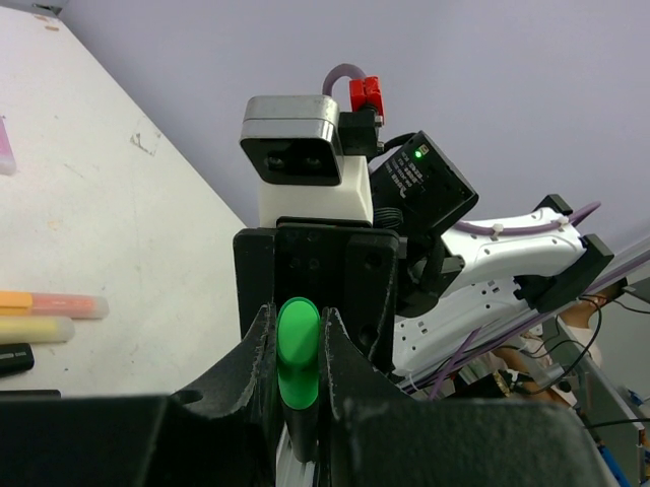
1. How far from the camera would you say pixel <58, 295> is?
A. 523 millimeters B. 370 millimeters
B
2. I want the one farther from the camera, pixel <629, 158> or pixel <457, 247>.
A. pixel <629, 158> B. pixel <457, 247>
A
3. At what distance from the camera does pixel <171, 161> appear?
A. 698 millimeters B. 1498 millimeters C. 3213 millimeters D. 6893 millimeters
A
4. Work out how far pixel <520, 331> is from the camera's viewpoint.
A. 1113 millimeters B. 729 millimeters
B
